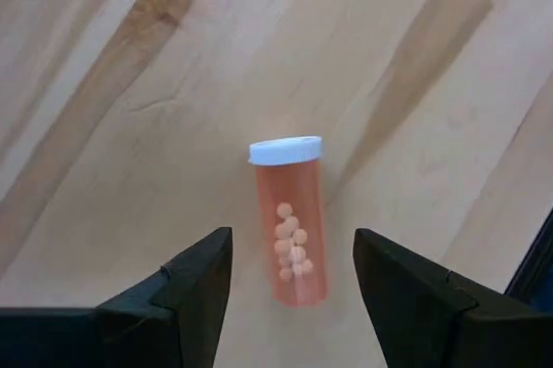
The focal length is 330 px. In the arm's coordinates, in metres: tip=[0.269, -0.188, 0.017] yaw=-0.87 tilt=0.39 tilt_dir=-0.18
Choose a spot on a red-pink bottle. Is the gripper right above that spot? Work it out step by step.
Red-pink bottle: pixel (291, 237)
Spot straight below the gripper: (286, 235)
Gap right in the image ≈ 0.002 m
Gap up in the image ≈ -0.001 m
Image right, in the arm's axes = (cos(yaw), sin(yaw)) = (cos(-0.87), sin(-0.87)) = (0.645, -0.764)
Image up, in the arm's axes = (-sin(yaw), cos(yaw)) = (0.764, 0.645)
Move = gap right × image right + gap up × image up = 0.002 × (0.645, -0.764) + (-0.001) × (0.764, 0.645) = (0.001, -0.002) m
New position = tip + move = (0.269, -0.188) + (0.001, -0.002) = (0.270, -0.190) m
Length of the move = √(0.001² + (-0.002)²) = 0.002 m
Lined up (within 0.02 m)? 0.002 < 0.02, so yes
